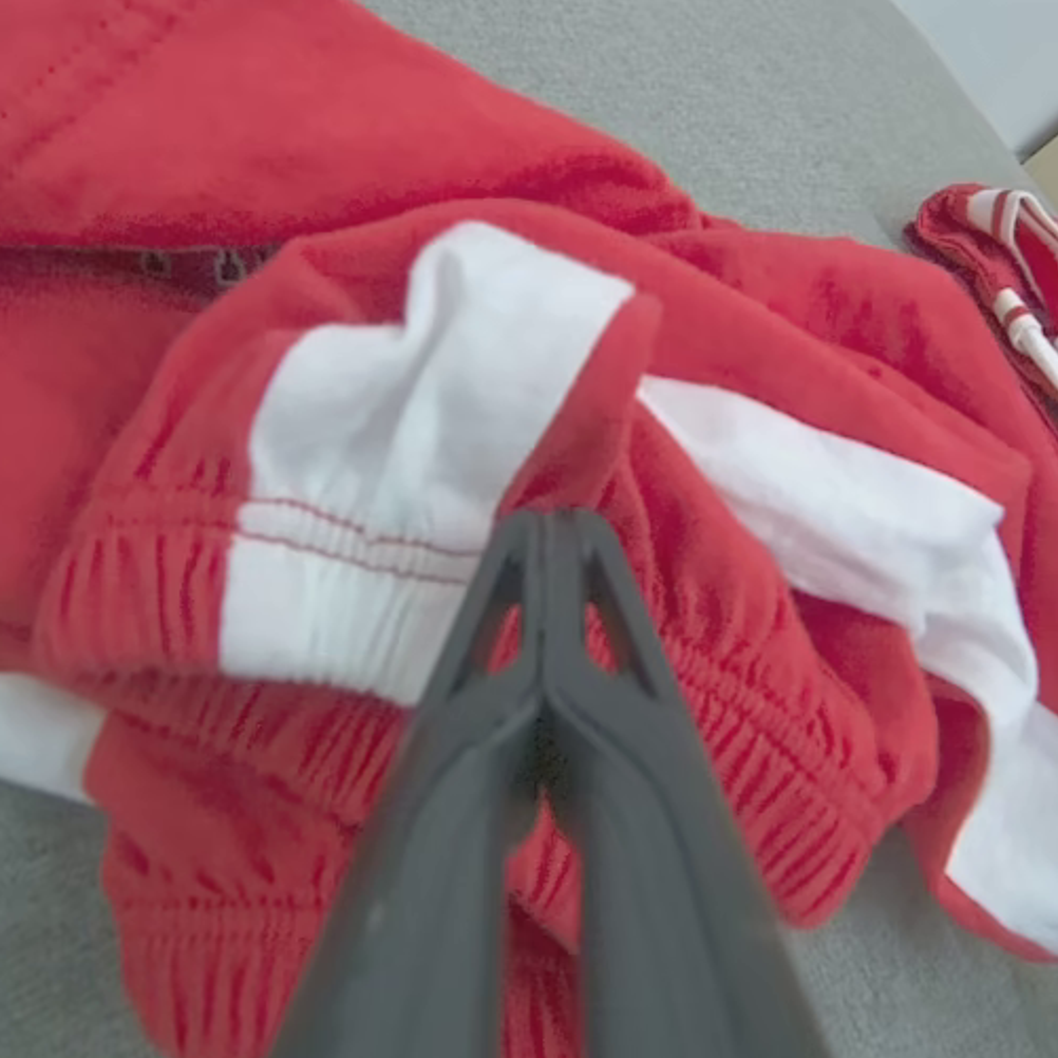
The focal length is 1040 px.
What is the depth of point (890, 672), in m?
0.143
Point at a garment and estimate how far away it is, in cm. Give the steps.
Pixel: (79, 313)
Endpoints: (3, 775), (370, 16)
Size in pixels = √((370 - 3)² + (775 - 16)²) = 843 px
Real size ≈ 11.1 cm
Distance = focal length · real size / size in pixels = 1040 · 11.1 / 843 = 13.7 cm
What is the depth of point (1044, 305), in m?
0.333
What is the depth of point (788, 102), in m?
0.403
